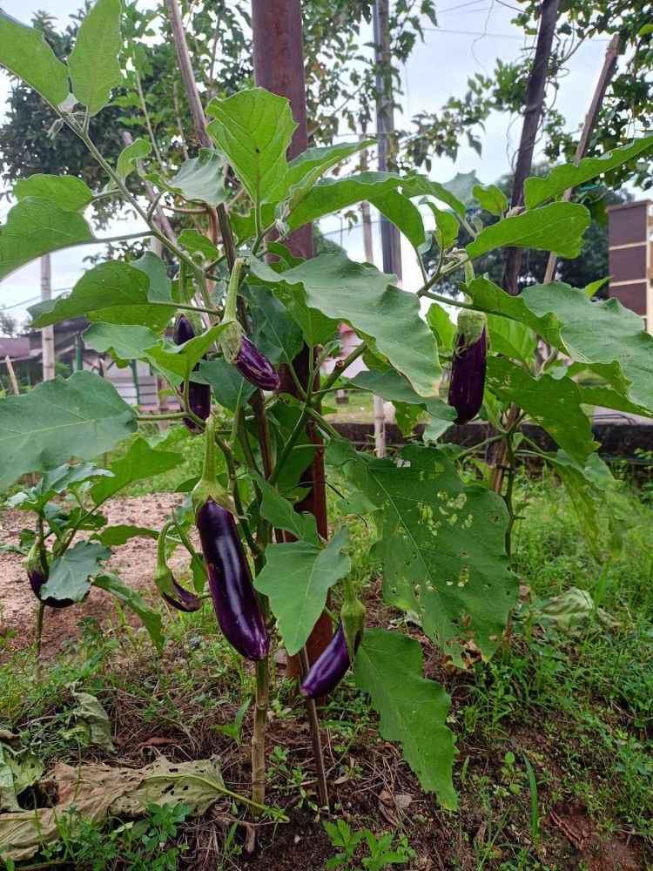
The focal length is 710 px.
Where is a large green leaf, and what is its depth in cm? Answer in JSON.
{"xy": [438, 543], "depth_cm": 65.0}
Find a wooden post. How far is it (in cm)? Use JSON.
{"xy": [589, 127], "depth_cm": 129.4}
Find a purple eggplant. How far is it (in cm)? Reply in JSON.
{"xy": [232, 583], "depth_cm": 60.5}
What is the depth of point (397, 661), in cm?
66.5
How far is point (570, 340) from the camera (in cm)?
60.2
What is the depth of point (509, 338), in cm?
91.6
